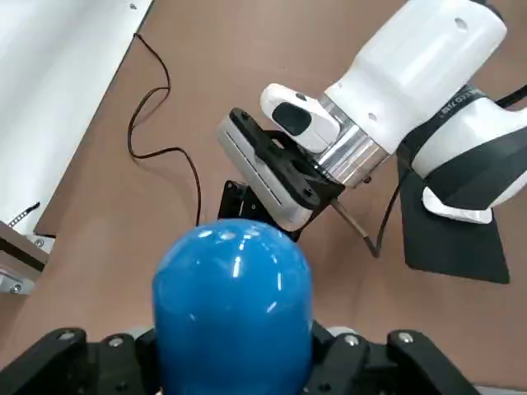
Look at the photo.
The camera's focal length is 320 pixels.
The up/down move of the end effector in its own frame that lines it up with the lampshade at column 231, row 288 is 3.4 cm up.
